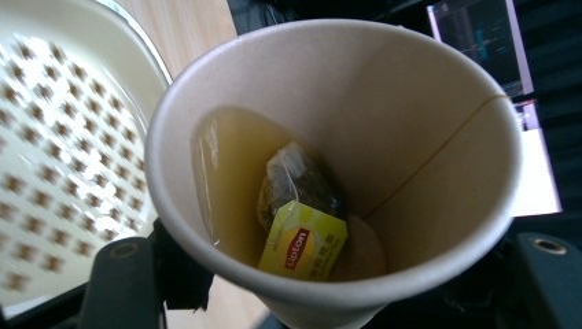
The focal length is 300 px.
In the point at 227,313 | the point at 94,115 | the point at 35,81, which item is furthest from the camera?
the point at 227,313

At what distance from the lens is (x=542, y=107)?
4.874 ft

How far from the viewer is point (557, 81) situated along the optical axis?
1450 mm

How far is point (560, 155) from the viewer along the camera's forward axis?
4.789ft

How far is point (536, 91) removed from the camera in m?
1.498

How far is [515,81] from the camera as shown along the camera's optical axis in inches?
59.46

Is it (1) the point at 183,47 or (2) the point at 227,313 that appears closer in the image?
(2) the point at 227,313

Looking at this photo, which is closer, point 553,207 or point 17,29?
point 17,29

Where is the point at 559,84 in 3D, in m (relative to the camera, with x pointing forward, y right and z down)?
(1.447, 1.318, -0.397)

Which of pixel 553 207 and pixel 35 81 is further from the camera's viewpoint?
pixel 553 207

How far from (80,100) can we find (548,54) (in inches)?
76.85

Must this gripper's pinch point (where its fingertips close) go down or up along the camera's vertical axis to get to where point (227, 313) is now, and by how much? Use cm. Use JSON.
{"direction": "down", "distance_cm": 15.0}

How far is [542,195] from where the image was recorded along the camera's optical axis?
1.520 m

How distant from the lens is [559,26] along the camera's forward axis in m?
1.426

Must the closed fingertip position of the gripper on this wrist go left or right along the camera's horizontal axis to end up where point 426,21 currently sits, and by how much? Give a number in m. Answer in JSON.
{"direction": "right", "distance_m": 0.715}

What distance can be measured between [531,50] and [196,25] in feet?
5.838

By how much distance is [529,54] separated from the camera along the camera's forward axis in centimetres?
149.2

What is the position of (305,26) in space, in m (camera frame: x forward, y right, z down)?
(0.083, 0.004, -0.039)

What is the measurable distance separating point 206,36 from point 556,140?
5.874ft

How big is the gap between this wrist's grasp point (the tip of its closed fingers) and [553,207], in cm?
192.8

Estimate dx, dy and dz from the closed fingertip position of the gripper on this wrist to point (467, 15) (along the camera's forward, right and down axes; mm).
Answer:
(1403, 902, -777)

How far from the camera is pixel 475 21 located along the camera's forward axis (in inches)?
59.29

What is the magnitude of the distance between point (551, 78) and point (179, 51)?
1831 millimetres

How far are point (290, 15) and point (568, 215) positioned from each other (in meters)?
1.921

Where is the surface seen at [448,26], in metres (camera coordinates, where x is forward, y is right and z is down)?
(1.568, 0.840, -0.737)

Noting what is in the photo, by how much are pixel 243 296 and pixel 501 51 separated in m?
1.771

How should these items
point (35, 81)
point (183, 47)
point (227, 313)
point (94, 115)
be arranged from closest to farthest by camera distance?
1. point (35, 81)
2. point (94, 115)
3. point (227, 313)
4. point (183, 47)
